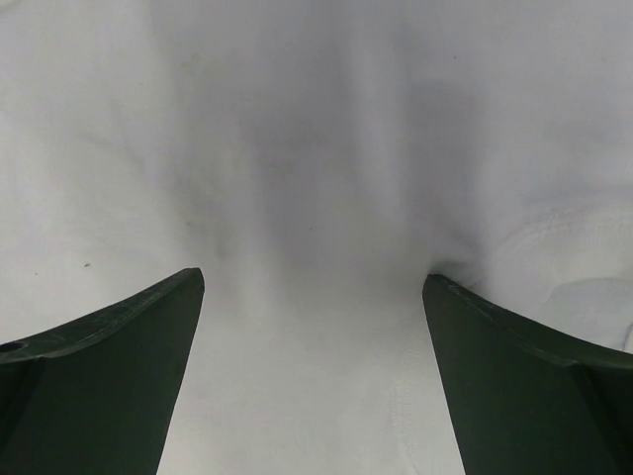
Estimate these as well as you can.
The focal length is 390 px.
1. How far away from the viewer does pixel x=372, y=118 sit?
135 millimetres
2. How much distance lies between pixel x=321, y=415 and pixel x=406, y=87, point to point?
151 millimetres
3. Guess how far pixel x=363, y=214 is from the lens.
148 millimetres
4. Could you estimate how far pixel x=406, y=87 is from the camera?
129 millimetres
